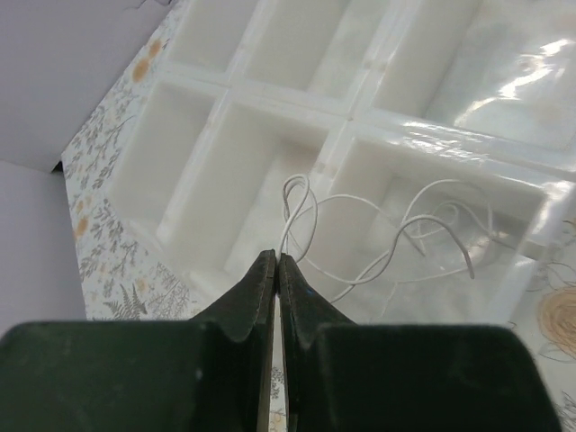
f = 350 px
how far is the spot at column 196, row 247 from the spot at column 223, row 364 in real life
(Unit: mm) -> Close to 294mm.
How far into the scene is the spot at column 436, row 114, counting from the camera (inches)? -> 10.5in.
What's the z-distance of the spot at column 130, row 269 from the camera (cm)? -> Roughly 45.1cm.
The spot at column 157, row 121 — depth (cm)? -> Approximately 37.6cm.
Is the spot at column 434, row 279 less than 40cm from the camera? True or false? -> true
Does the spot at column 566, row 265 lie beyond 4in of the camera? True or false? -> true
